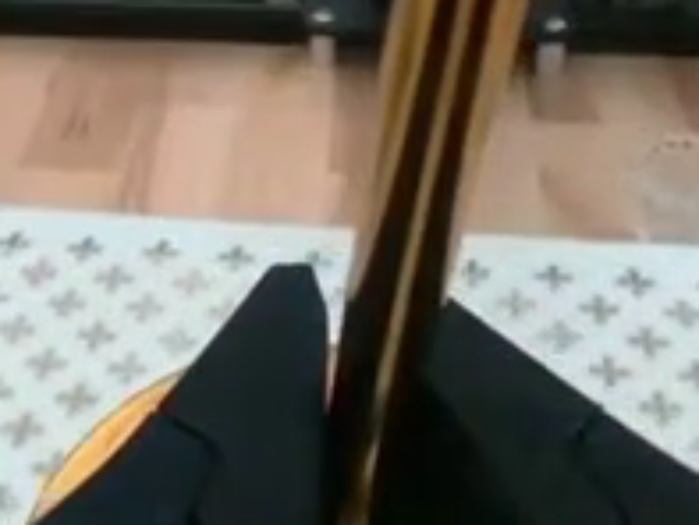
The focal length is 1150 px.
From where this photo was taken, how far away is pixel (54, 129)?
Its depth is about 0.529 m.
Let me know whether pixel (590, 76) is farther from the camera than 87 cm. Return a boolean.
False
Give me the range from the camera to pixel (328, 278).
Estimated at 0.248 m.
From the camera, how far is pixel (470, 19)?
Pixel (470, 19) sits about 0.061 m away.
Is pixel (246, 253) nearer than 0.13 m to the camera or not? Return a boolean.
False
